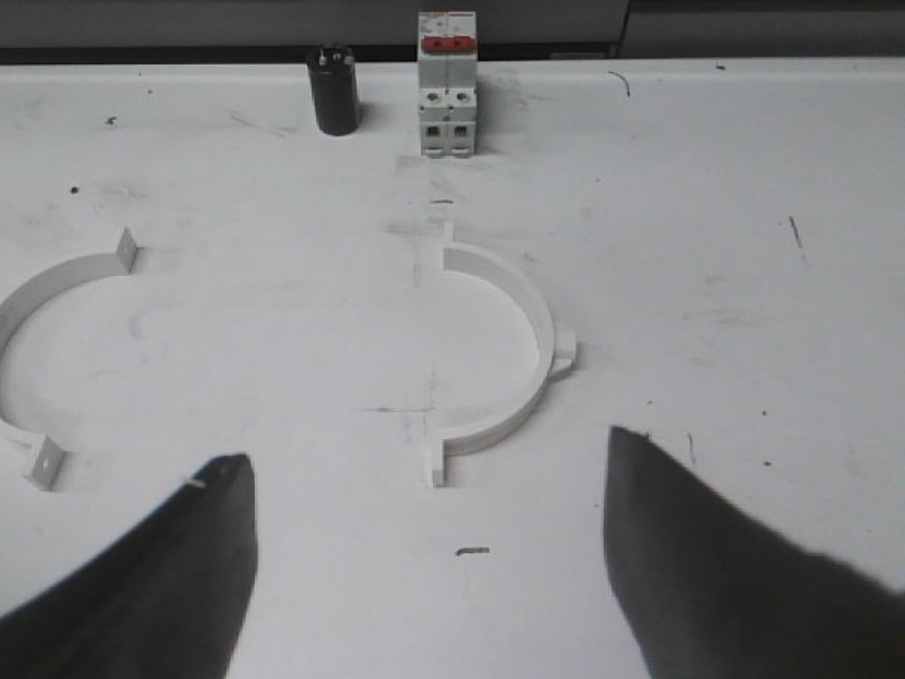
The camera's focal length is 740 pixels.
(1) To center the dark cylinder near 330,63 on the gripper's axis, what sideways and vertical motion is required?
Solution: left by 2.4 in / up by 1.9 in
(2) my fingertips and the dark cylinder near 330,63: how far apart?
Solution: 15.3 in
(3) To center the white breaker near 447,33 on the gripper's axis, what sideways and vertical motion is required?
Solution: right by 0.4 in / up by 2.6 in
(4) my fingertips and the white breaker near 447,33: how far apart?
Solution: 14.7 in
